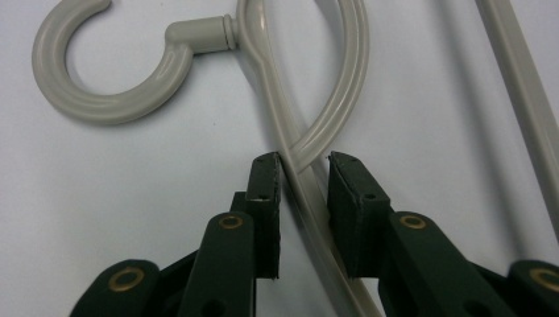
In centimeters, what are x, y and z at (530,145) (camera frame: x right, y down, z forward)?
(8.9, -0.4, 10.1)

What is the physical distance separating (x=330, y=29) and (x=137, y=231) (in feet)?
0.38

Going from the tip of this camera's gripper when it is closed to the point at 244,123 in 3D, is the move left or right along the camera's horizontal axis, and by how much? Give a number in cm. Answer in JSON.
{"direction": "left", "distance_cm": 2.1}

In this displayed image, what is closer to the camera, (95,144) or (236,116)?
(236,116)

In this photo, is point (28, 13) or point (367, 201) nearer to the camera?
point (367, 201)

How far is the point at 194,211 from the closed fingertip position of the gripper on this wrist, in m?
0.05

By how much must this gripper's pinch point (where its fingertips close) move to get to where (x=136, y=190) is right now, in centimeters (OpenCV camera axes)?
(-7.2, 0.8, 1.4)

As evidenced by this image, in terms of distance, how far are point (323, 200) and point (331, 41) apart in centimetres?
6.3

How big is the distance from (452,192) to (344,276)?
0.05 m

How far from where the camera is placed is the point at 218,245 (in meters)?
0.06

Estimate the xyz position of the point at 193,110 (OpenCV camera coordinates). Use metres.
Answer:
(-0.031, -0.017, 0.104)

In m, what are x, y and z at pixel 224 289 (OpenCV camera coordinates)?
(-0.009, 0.022, 0.049)

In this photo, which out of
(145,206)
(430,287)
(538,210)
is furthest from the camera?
(145,206)

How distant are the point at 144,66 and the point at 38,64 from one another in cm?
3.4

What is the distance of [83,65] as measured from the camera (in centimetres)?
11.0

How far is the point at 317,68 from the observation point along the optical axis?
0.11m

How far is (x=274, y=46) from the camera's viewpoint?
0.11 meters

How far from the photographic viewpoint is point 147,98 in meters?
0.10

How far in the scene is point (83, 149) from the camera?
12.9cm

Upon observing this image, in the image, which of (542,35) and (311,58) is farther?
(542,35)

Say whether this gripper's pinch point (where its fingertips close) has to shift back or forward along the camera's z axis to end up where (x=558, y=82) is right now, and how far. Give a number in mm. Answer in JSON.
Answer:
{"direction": "forward", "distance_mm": 19}

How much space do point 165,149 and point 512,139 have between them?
0.406 feet

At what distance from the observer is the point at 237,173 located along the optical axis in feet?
0.32

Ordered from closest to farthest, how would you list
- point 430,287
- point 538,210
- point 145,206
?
1. point 430,287
2. point 538,210
3. point 145,206

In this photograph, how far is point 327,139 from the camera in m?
0.10

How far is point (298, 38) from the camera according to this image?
11.1cm

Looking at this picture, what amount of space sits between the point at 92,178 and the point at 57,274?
4.2cm
